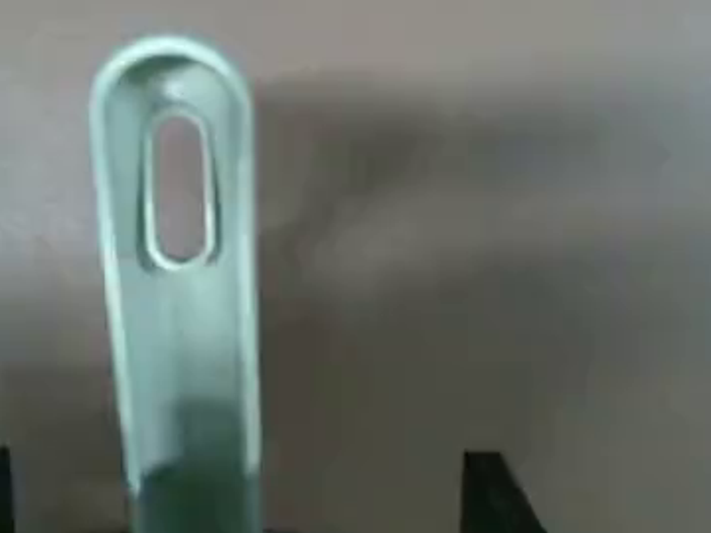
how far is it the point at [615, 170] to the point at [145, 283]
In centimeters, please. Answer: ~15.9 centimeters.
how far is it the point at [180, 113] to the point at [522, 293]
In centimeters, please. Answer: ~13.6 centimeters.
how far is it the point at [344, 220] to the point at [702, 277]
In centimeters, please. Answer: ~11.8 centimeters.
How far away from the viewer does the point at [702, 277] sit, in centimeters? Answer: ~25.9 centimeters.
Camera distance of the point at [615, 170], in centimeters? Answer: ~25.2 centimeters.
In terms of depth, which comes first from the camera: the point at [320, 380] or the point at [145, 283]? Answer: The point at [145, 283].
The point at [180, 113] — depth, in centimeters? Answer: ~15.6 centimeters.
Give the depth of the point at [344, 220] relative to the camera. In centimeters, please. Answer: ~23.9 centimeters.
